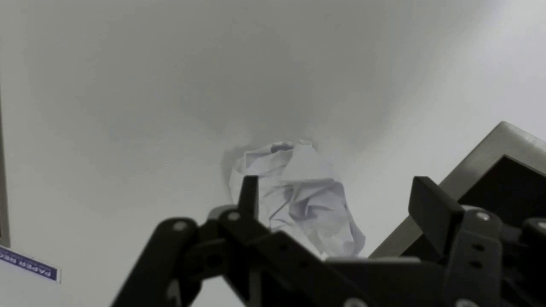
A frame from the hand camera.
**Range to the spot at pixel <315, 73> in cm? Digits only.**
18.6

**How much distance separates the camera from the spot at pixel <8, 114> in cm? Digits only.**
24.2

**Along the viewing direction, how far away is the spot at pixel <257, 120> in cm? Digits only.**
20.9

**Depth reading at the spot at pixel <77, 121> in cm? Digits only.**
23.5

